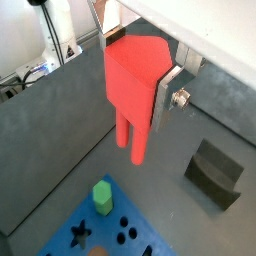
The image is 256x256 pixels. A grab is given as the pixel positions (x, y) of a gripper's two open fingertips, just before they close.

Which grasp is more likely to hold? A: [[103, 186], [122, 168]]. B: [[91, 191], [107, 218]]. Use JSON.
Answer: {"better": "B", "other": "finger_hits_object"}

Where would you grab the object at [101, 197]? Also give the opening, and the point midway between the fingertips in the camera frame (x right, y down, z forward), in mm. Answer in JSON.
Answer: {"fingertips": [[89, 206], [116, 194]], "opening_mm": 62, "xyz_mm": [-48, 120, 351]}

